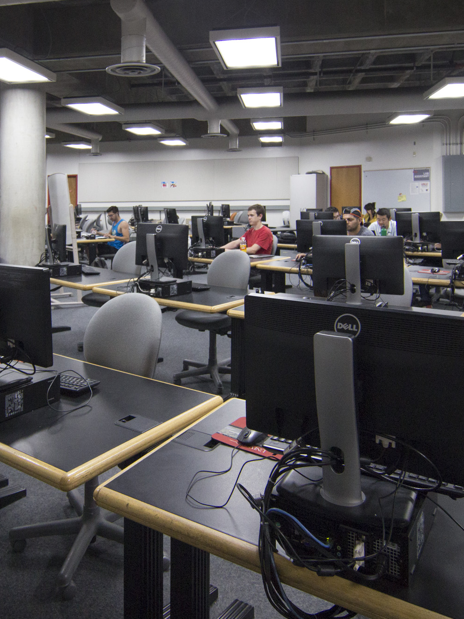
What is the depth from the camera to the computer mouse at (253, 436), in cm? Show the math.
Opposite edges: (239, 432), (263, 441)
Actual span across the line of sight ≈ 7.2 cm
Apparent span = √((263 - 239)² + (441 - 432)²) = 26 px
Focal length ≈ 530 px
Depth = focal length × actual span / apparent span = 530 × 7.2 / 26 = 146.8 cm
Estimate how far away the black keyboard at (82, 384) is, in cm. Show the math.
Opposite edges: (60, 375), (98, 384)
Actual span across the line of sight ≈ 14.1 cm
Apparent span = √((98 - 60)² + (384 - 375)²) = 39 px
Depth = focal length × actual span / apparent span = 530 × 14.1 / 39 = 191.6 cm
